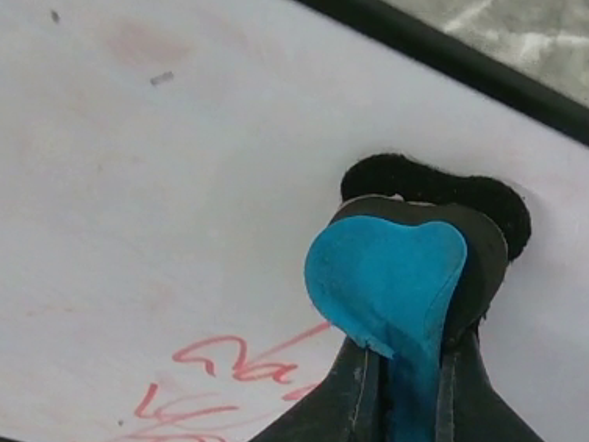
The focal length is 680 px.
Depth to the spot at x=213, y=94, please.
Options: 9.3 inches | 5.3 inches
5.3 inches
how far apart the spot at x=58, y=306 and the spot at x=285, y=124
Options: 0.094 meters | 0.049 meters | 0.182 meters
0.094 meters
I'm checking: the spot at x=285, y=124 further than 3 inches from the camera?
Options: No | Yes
Yes
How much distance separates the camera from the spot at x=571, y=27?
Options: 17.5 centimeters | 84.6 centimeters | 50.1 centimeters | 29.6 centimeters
29.6 centimeters
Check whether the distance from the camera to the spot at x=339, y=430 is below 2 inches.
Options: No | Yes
No
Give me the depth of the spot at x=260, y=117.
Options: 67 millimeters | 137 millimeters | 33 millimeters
137 millimeters
